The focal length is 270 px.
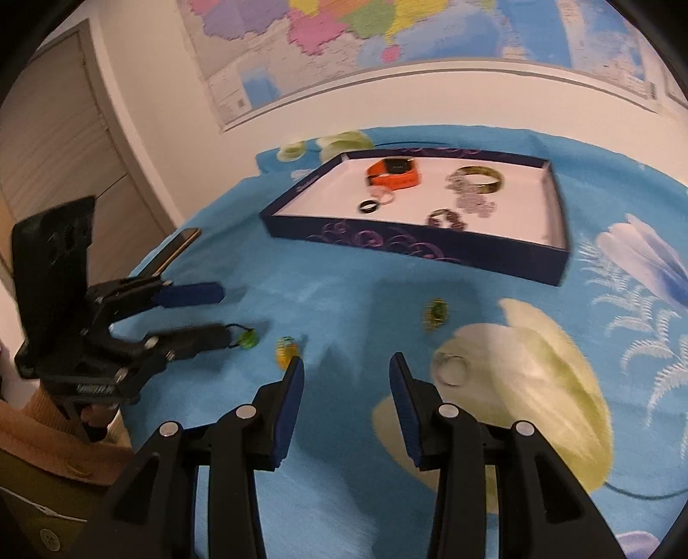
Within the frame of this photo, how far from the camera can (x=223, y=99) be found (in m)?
0.475

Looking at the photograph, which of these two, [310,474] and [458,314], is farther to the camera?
[458,314]

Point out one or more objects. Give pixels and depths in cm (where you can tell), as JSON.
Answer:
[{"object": "bangle", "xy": [477, 178]}, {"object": "silver ring", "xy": [451, 370]}, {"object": "phone", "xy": [181, 244], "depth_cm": 36.9}, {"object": "black ring", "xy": [369, 207]}, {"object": "orange watch", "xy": [393, 171]}, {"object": "dark blue tray", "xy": [412, 244], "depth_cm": 19.3}]

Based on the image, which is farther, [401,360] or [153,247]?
[153,247]

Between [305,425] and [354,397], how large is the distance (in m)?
0.032

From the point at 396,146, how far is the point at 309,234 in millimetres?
250

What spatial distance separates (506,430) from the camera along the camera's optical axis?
6.7cm

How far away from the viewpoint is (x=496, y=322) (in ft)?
0.462

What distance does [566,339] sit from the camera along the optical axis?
0.115m

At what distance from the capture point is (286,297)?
21.2 centimetres

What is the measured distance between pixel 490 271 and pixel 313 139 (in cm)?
45.2

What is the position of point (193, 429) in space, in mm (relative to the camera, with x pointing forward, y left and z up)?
(70, 51, -44)

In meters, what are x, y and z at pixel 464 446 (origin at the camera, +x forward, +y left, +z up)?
(0.059, -0.033, -0.041)

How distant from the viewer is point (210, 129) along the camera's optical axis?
0.584m

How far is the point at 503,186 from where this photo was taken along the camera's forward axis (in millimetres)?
235

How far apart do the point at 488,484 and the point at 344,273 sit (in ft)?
0.579

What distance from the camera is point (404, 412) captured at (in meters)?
0.088

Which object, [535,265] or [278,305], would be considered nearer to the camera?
[535,265]
